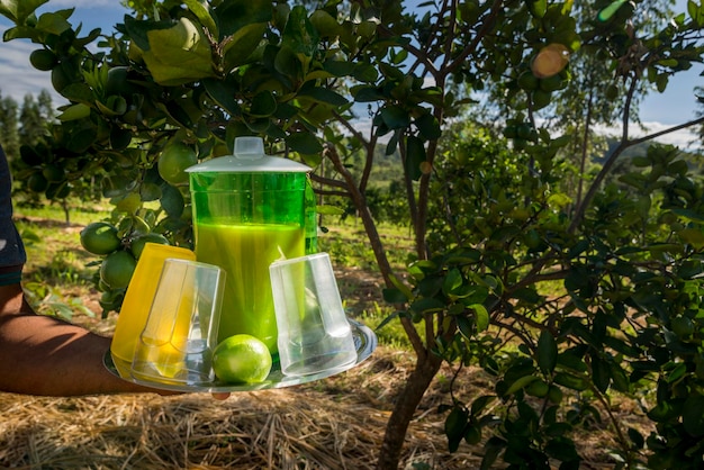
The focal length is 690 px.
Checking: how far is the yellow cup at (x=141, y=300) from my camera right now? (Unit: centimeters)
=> 81.7 cm
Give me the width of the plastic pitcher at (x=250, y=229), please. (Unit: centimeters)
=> 13.6 cm
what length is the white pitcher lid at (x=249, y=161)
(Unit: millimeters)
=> 131 mm
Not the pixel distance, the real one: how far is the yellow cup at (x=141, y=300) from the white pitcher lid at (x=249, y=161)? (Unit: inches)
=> 8.8 in
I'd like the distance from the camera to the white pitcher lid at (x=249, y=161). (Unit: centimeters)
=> 73.5 cm
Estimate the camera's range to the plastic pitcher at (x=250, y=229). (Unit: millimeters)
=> 775 mm
